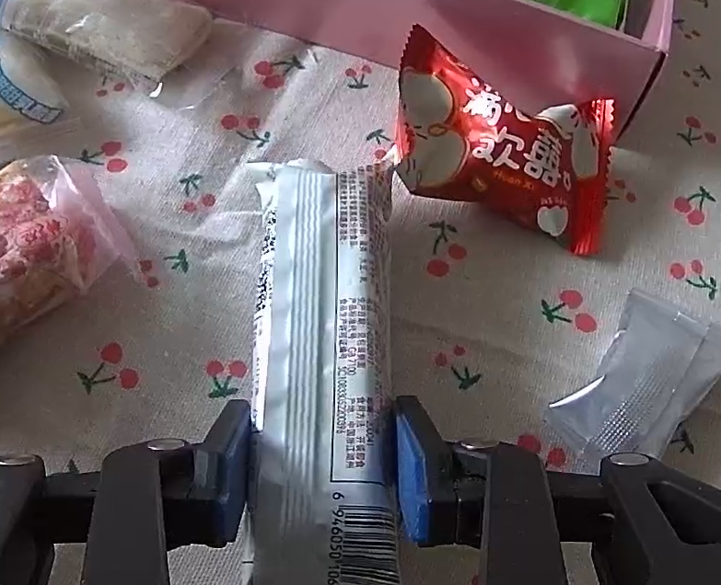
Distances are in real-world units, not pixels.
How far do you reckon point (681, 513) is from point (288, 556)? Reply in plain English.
Around 0.068 metres, point to point.

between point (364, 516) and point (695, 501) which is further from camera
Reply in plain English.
My answer is point (364, 516).

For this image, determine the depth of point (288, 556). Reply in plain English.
About 0.117 metres.

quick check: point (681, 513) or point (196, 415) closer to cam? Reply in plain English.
Going with point (681, 513).

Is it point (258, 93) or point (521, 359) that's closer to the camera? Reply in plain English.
point (521, 359)

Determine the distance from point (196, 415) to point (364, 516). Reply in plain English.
About 0.068 metres.

